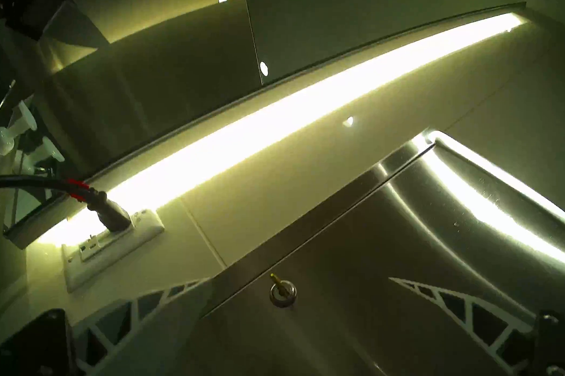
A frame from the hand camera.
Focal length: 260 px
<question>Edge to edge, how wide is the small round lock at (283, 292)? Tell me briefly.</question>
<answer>Side to side, the width of the small round lock at (283, 292) is about 2.2 centimeters.</answer>
